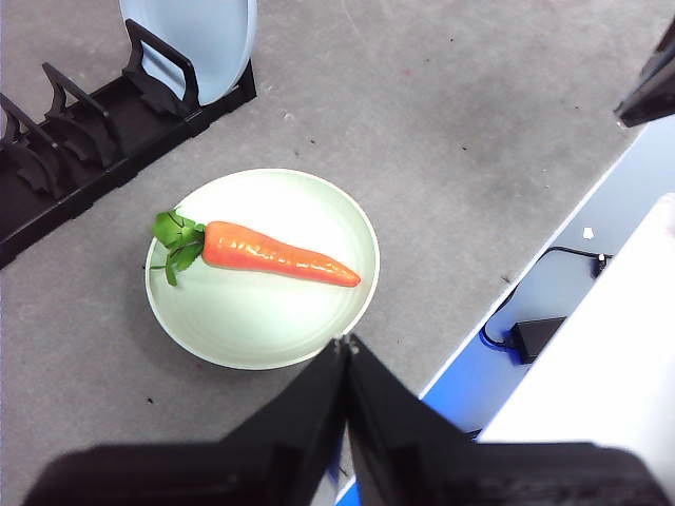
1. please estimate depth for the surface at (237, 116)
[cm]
53.6 cm
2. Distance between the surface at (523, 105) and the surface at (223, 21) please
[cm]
34.4 cm
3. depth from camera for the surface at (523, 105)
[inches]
22.1 in
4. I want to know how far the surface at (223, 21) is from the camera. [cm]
46.4 cm
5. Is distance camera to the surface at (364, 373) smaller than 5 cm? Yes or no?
No
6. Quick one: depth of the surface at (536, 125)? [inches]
21.4 in
